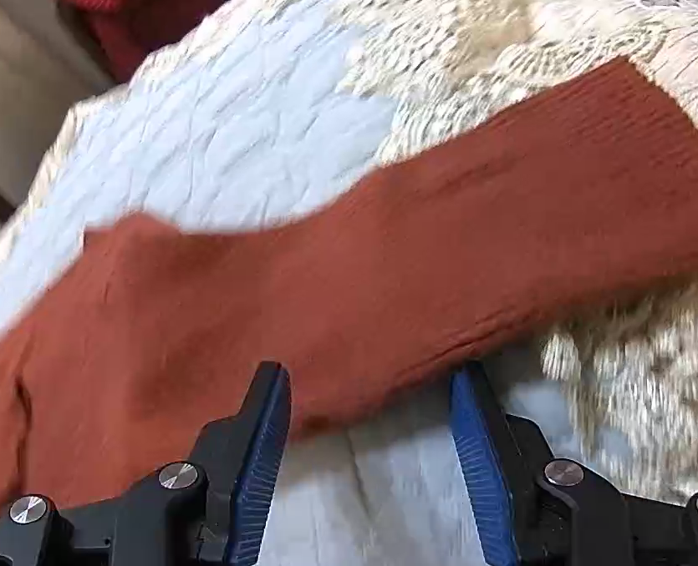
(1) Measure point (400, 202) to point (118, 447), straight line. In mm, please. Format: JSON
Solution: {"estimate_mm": 138}
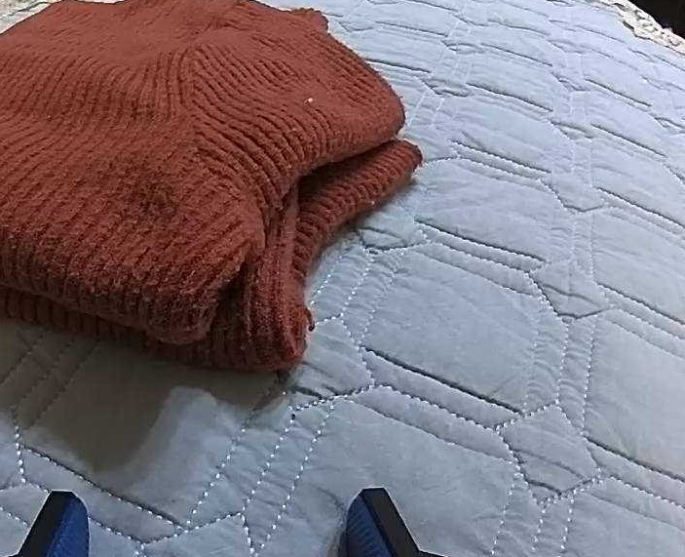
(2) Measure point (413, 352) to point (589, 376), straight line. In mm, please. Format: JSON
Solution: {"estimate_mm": 52}
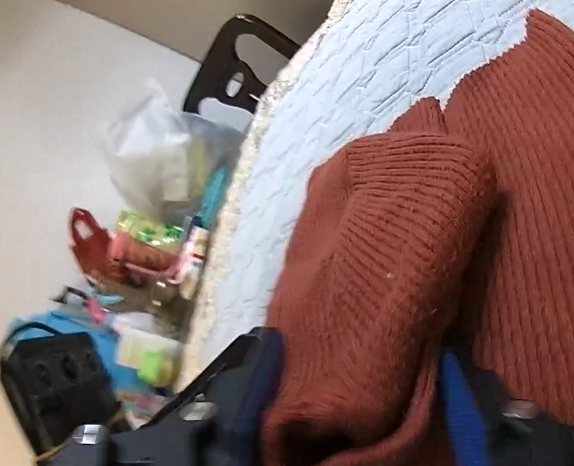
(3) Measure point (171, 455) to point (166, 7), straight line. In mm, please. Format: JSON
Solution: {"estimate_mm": 1425}
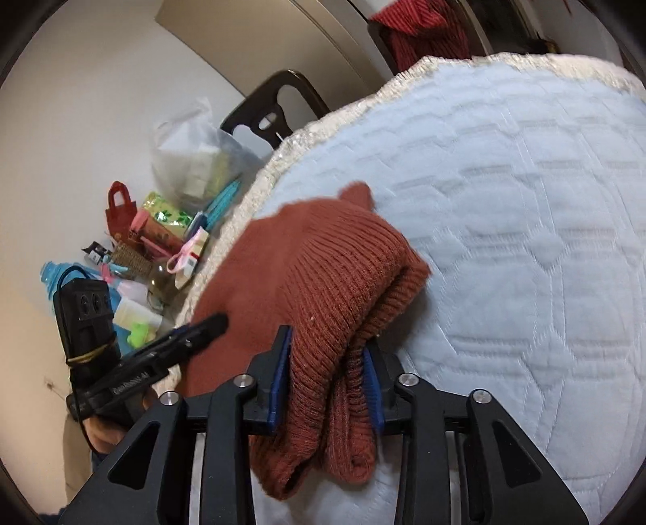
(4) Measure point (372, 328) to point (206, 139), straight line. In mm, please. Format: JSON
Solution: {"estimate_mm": 803}
